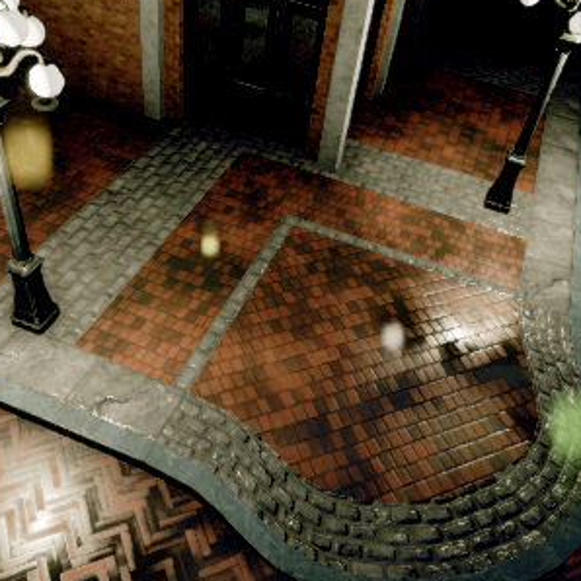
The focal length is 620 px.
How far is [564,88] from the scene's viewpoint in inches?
509

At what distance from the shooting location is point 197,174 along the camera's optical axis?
30.0 feet

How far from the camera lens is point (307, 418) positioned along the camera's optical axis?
21.1 ft

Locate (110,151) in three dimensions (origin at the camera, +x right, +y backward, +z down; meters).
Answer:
(-2.71, -9.35, -2.10)

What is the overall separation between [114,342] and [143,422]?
1.11m

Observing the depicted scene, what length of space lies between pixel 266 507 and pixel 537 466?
284 cm

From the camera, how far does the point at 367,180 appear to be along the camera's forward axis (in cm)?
960

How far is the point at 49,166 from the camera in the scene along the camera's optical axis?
8893 mm

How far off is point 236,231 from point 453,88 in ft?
21.1

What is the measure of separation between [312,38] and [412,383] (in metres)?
5.10

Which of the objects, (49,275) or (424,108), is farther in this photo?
(424,108)

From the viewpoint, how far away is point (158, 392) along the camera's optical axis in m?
6.37

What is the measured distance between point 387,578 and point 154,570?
198 centimetres

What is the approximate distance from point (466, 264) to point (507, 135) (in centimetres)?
399

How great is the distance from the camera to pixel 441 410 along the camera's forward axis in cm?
678

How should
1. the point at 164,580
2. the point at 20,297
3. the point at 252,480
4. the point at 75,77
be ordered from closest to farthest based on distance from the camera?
1. the point at 164,580
2. the point at 252,480
3. the point at 20,297
4. the point at 75,77

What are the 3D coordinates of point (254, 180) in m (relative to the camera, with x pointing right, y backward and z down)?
(-0.54, -9.26, -1.64)

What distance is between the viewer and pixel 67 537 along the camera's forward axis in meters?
5.37

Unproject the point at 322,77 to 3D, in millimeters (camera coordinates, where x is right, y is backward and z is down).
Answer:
(454, -8848, -3040)

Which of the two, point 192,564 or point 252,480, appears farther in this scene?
point 252,480

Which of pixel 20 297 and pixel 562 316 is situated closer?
pixel 20 297

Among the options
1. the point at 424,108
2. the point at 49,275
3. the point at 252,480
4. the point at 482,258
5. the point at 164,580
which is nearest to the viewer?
the point at 164,580

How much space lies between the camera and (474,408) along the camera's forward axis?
6868mm
